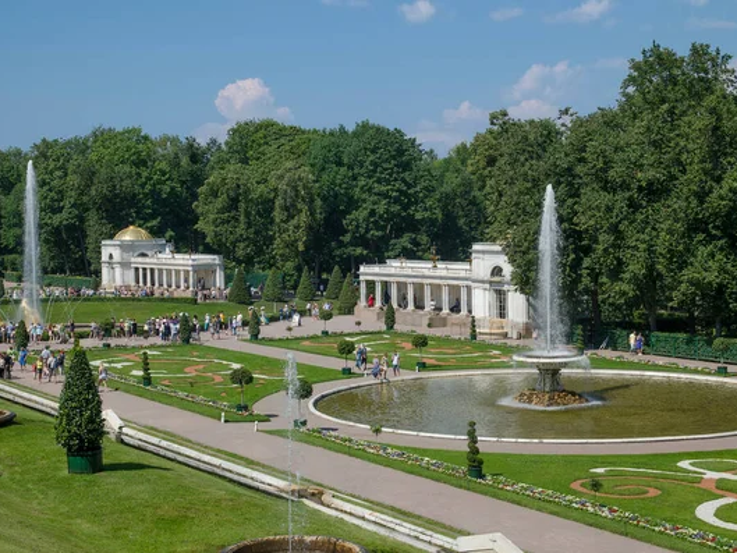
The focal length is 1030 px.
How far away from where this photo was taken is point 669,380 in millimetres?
48952

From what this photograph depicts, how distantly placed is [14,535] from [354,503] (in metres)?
8.38

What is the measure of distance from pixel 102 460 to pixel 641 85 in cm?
5303

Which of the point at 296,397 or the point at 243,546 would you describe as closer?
the point at 243,546

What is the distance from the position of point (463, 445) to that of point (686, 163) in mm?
27771

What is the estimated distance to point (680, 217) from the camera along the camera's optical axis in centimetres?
5400

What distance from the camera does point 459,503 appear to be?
26.7 m

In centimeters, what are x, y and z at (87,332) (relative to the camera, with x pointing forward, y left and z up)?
(7179, 1972, -390)

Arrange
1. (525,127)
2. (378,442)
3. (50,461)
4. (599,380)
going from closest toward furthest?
(50,461) < (378,442) < (599,380) < (525,127)

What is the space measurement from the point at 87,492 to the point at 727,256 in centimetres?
3864

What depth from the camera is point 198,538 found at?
872 inches

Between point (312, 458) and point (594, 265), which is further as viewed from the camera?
point (594, 265)

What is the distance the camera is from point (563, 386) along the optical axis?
47.8m

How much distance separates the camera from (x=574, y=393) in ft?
143

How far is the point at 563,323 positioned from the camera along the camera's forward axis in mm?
62997

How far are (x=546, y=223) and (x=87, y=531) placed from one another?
3569cm

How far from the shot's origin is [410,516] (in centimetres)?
2537

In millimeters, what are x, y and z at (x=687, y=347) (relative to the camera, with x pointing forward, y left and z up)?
(55349, -17154, -3821)

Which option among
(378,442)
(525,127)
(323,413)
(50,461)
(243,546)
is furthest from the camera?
(525,127)

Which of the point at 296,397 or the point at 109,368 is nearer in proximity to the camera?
the point at 296,397

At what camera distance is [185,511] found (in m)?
24.2

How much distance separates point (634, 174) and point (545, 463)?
97.5 feet

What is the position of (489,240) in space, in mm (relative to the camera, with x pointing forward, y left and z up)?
(74193, -8748, 2614)
